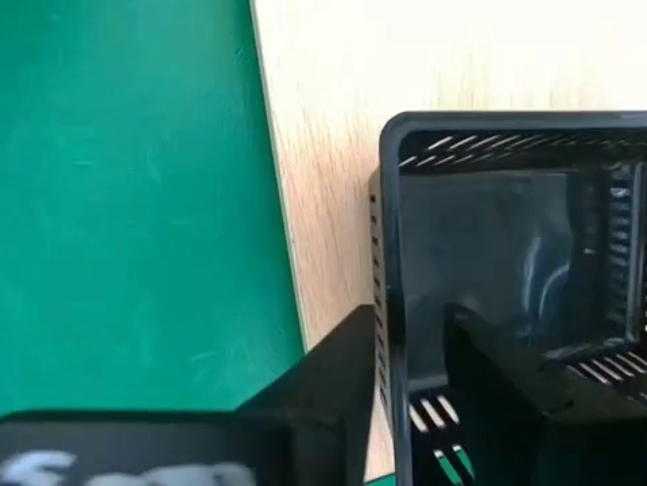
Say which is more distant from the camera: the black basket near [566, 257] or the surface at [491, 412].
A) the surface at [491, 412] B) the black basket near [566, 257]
B)
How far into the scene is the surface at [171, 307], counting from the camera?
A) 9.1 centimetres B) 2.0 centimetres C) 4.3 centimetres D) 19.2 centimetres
D)
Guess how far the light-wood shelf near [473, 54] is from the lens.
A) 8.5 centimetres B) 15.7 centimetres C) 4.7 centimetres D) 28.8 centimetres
B)
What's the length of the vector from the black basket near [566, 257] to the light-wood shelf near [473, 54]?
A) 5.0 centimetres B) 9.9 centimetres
B)
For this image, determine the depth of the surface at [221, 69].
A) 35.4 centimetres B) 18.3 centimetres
B)
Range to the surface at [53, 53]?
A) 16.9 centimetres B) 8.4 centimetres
A)
